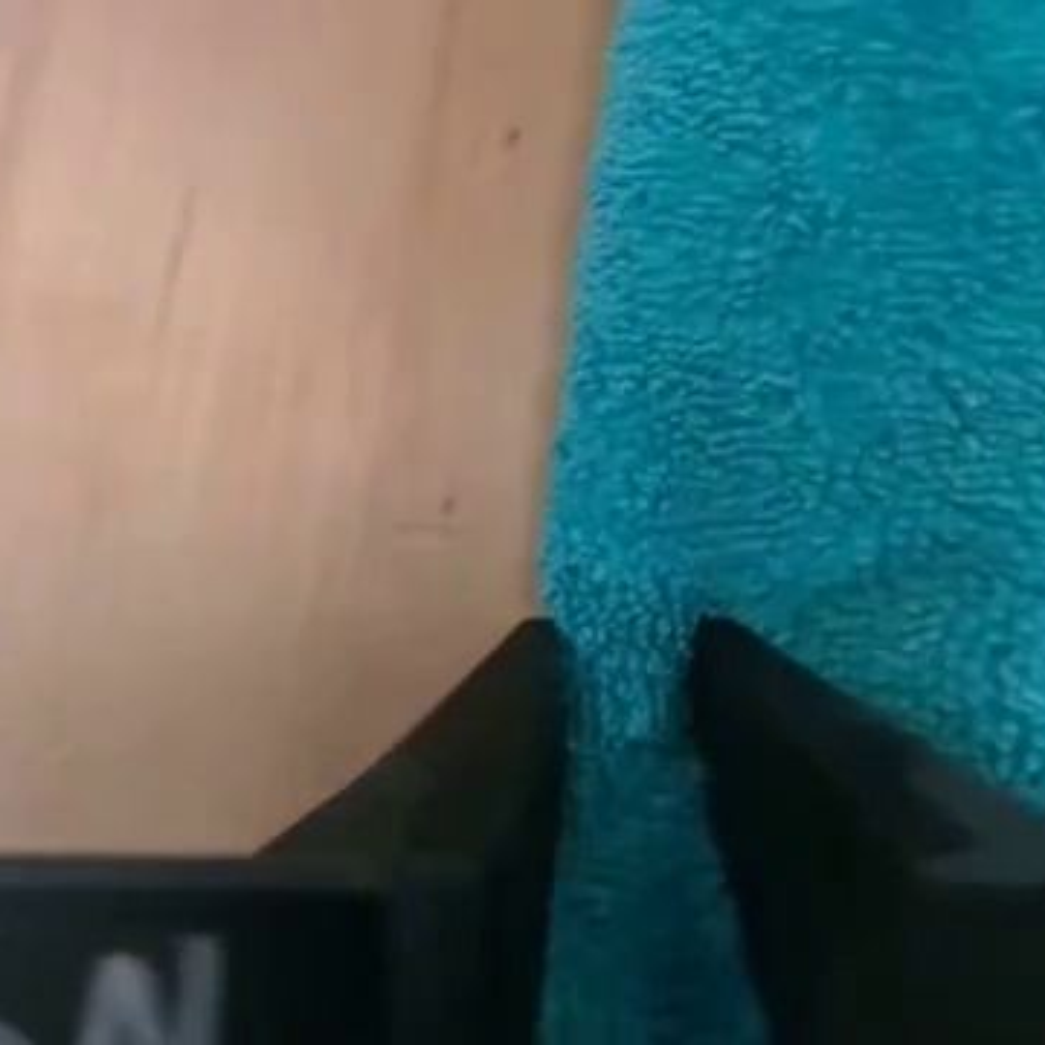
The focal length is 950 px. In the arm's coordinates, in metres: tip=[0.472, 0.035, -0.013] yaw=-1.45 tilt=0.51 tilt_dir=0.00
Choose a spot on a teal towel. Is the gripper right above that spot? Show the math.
Teal towel: at (1011, 431)
Where the gripper would land: (624, 685)
Gap right in the picture ≈ 0.042 m
Gap up in the picture ≈ 0.028 m
Picture right, in the arm's axes = (cos(yaw), sin(yaw)) = (cos(-1.45), sin(-1.45)) = (0.121, -0.993)
Picture up, in the arm's axes = (-sin(yaw), cos(yaw)) = (0.993, 0.121)
Move = gap right × picture right + gap up × picture up = 0.042 × (0.121, -0.993) + 0.028 × (0.993, 0.121) = (0.033, -0.038) m
New position = tip + move = (0.472, 0.035) + (0.033, -0.038) = (0.505, -0.003) m
Length of the move = √(0.033² + (-0.038)²) = 0.050 m
Lined up (within 0.02 m)? 0.050 ≥ 0.02, so no
